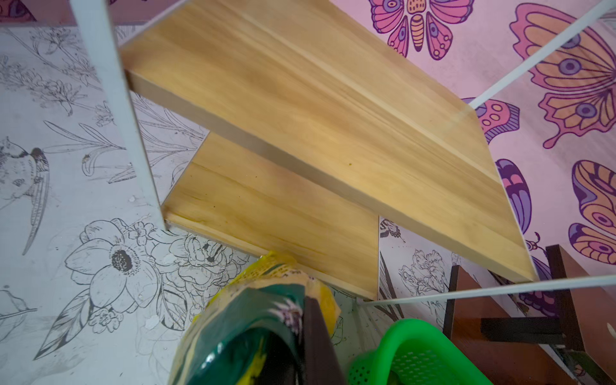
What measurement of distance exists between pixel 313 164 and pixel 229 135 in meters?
0.047

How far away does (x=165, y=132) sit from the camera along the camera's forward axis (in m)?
0.308

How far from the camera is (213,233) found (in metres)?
0.243

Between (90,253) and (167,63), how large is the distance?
0.730 ft

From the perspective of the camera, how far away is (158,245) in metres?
0.247

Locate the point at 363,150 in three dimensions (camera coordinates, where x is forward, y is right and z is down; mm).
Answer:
(145, 41, -24)

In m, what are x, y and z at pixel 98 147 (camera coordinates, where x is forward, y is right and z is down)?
(0.263, -0.249, -0.047)

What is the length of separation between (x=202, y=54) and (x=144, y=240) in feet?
0.703

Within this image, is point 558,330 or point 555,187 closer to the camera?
point 558,330

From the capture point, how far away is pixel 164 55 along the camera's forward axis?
104mm

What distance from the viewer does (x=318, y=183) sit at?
12.8cm

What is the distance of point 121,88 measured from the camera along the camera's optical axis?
94 mm

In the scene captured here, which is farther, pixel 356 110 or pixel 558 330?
pixel 558 330

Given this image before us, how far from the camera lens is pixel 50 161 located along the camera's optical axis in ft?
0.777

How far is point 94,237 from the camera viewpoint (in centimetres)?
22.5

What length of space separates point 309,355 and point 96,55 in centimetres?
12.5

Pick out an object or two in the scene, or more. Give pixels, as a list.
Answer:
- yellow-green fertilizer bag [253, 320]

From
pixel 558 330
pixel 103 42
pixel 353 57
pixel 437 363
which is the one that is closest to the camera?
pixel 103 42
